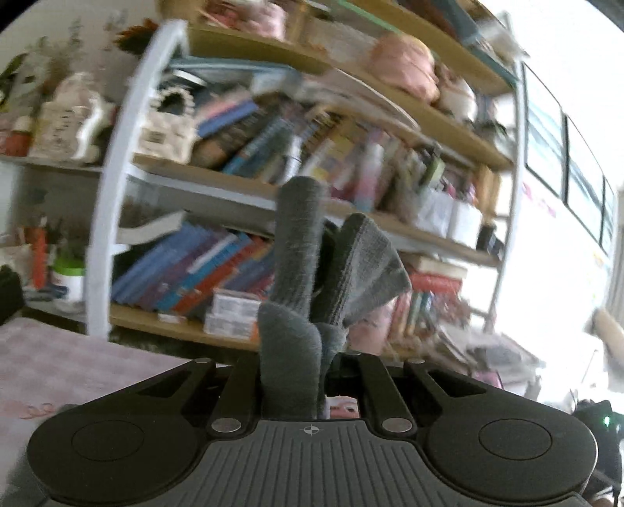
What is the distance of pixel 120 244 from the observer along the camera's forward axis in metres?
0.444

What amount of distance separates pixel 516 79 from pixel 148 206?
1117mm

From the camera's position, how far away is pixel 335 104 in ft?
1.745

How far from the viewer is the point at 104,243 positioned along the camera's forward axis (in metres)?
0.390

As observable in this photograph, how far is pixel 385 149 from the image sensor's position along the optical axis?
1.984 feet

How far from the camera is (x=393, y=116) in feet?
1.748

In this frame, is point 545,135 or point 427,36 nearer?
point 427,36

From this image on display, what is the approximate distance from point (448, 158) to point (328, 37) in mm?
462

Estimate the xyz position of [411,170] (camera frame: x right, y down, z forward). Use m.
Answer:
(0.222, -0.220, 0.600)

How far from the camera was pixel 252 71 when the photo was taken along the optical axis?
0.438m

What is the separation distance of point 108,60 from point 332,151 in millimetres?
636

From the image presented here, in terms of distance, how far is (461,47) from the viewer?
54.4cm

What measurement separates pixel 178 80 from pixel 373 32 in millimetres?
492

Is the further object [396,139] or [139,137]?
[396,139]

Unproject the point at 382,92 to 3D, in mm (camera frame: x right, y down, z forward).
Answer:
(144, -366, 512)

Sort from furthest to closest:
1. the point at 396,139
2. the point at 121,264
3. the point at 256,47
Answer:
1. the point at 396,139
2. the point at 121,264
3. the point at 256,47

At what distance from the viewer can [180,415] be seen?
0.197ft

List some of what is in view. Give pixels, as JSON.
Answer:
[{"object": "grey knit garment", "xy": [300, 250]}]
